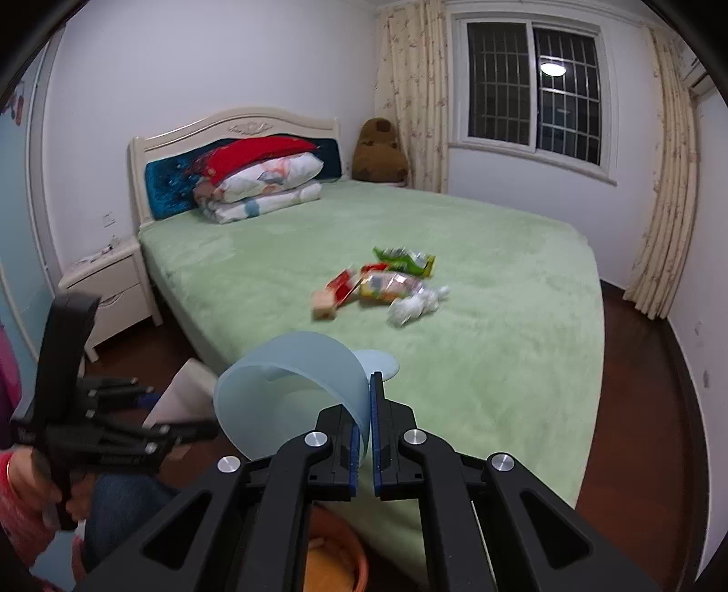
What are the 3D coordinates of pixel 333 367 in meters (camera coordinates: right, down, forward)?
(-0.012, 0.019, 0.104)

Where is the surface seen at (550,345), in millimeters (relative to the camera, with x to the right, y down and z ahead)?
(301, 47, 386)

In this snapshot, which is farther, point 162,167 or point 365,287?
point 162,167

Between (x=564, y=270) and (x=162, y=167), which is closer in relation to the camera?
(x=564, y=270)

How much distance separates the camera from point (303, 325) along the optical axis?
0.438 m

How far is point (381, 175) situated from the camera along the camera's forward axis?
2324 millimetres

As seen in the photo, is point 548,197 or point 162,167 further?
point 548,197

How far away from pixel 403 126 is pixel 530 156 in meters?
1.236

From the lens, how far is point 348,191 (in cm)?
184.8

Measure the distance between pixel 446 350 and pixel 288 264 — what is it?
459 mm

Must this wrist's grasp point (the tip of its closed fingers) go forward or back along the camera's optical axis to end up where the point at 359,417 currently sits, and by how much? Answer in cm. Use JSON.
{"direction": "back", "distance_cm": 3.6}

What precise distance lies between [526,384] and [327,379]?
324 millimetres

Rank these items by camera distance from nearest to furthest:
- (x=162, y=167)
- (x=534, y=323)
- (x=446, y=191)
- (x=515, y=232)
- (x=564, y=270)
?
(x=534, y=323) < (x=564, y=270) < (x=515, y=232) < (x=162, y=167) < (x=446, y=191)

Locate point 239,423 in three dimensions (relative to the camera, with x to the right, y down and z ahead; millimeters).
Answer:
(-58, 49, 112)

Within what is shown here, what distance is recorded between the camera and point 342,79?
1898 mm

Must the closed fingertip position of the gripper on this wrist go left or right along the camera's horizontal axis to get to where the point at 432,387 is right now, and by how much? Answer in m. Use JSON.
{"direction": "right", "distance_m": 0.076}

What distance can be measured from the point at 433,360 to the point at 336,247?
0.521m

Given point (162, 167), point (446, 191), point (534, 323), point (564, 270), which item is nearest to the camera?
point (534, 323)

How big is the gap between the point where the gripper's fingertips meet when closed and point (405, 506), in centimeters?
19.5

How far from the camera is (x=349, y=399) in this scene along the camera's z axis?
96mm

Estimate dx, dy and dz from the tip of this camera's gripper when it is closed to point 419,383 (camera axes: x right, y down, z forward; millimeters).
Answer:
(62, 44, 197)

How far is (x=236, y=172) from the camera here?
1.133 meters

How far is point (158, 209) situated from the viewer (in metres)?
1.253

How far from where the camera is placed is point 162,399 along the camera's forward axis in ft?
0.561

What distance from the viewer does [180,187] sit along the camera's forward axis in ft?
4.289

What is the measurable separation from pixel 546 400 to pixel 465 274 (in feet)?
1.263

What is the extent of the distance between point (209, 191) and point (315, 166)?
62.3 cm
